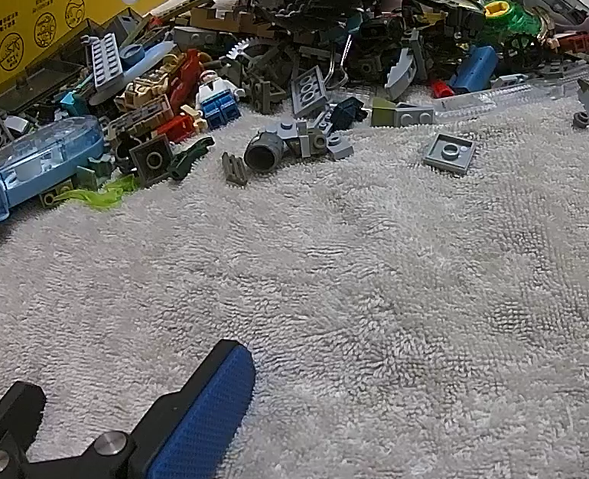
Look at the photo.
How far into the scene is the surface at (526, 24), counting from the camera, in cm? 19.6 cm.
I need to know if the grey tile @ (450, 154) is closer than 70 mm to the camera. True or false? False.
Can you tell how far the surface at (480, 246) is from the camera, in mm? 126 mm.
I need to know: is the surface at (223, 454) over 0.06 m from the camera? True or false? True.
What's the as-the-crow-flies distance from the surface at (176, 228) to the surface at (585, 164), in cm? 14.7 cm.
